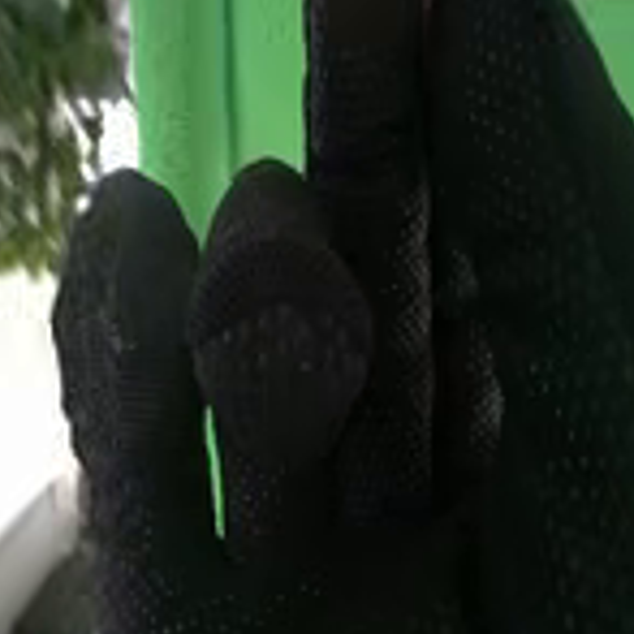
Input: What is the distance between the camera and the surface at <217, 178> in feet? Roughly is fine. Don't use digits.
Output: four feet
Input: What is the distance between the camera and the surface at <122, 66> in feet? Roughly is fine. Don't use digits.
Output: nine feet
Input: What is the distance between the camera and the surface at <71, 627> in feet? Roughly is fine. Don't use digits.
Output: ten feet
